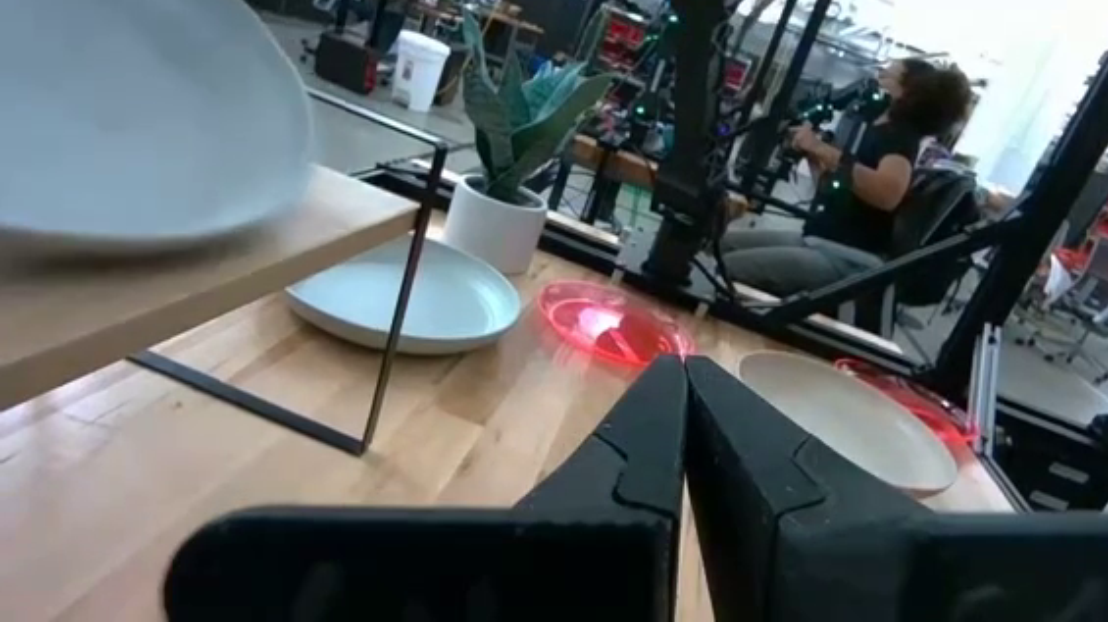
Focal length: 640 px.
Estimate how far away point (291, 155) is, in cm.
24.8
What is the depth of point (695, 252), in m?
0.73
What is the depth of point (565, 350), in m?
0.53
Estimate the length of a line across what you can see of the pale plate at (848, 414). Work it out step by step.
True size ≈ 19.8 cm
Edges: (755, 353), (951, 483)
Apparent size = √((951 - 755)² + (483 - 353)²) = 235 px
